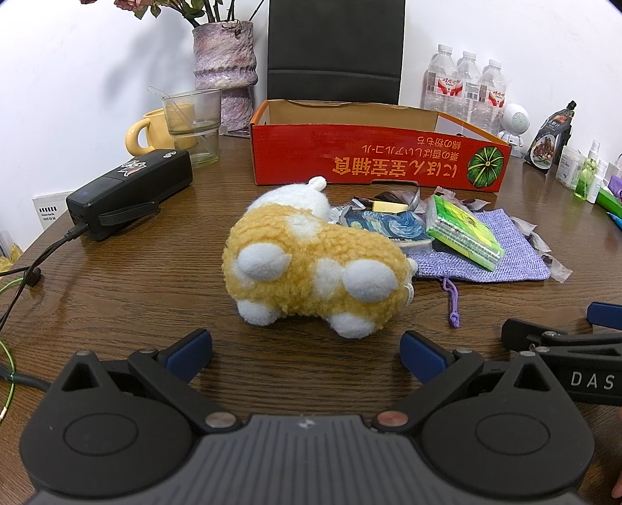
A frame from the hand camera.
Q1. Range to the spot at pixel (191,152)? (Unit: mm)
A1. 364

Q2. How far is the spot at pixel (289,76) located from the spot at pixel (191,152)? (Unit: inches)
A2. 10.2

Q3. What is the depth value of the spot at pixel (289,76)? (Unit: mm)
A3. 484

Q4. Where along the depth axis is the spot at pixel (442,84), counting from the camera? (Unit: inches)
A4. 20.4

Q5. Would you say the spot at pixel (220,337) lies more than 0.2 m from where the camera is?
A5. no

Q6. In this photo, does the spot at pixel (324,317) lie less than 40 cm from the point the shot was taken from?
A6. yes

